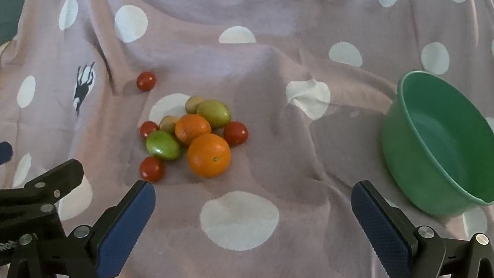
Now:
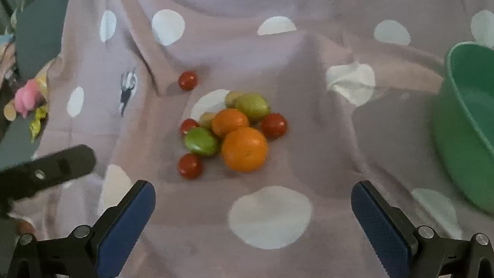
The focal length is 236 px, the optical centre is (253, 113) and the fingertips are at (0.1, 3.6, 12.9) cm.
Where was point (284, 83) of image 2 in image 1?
[243, 93]
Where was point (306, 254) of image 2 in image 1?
[276, 254]
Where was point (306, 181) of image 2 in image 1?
[268, 187]
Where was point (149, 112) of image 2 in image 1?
[105, 110]
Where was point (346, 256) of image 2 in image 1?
[311, 254]
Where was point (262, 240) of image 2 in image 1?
[233, 242]
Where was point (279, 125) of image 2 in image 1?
[241, 133]
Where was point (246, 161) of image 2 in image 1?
[212, 166]
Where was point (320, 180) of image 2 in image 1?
[281, 186]
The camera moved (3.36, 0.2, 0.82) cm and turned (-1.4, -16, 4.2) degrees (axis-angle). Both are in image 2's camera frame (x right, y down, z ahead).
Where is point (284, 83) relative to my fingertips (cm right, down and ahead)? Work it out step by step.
Match in image 1: (243, 93)
Lens distortion: small
Without the rotation = (243, 93) rotated by (1.4, 16, -4.2) degrees = (308, 85)
Disparity in x = 308 − 284 = 24 px
Pixels from centre = 308 − 253 = 55 px
Depth = (focal length × move right − pixels from centre × move ahead) / disparity = (236 × 3.36 − 55 × 0.82) / 24 = (792.96 − 45.1) / 24 = 747.86 / 24 = 31.2 cm
Right of the camera = (x − centre x) × depth / focal length = (284 − 253) × 31.2 / 236 = 4.1 cm
Down from the camera = (y − centre y) × depth / focal length = (83 − 113) × 31.2 / 236 = -4.0 cm
From the fingertips = (right, down, depth) − fingertips = (4.1, -4.0, 31.2) − (0.1, 3.6, 12.9) = (4.0, -7.6, 18.3) cm
If I closed now, would that point be between the fingertips? no
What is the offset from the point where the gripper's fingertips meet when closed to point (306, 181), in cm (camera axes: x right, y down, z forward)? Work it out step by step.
Match in image 1: (268, 187)
Lens distortion: small
Without the rotation = (268, 187) rotated by (1.4, 16, -4.2) degrees = (342, 181)
Disparity in x = 342 − 306 = 36 px
Pixels from centre = 342 − 253 = 89 px
Depth = (focal length × move right − pixels from centre × move ahead) / disparity = (236 × 3.36 − 89 × 0.82) / 36 = (792.96 − 72.98) / 36 = 719.98 / 36 = 20.0 cm
Right of the camera ≈ 4.7 cm
Down from the camera ≈ 6.1 cm
From the fingertips = (right, down, depth) − fingertips = (4.7, 6.1, 20.0) − (0.1, 3.6, 12.9) = (4.6, 2.5, 7.1) cm
If I closed now, would that point be between the fingertips? no
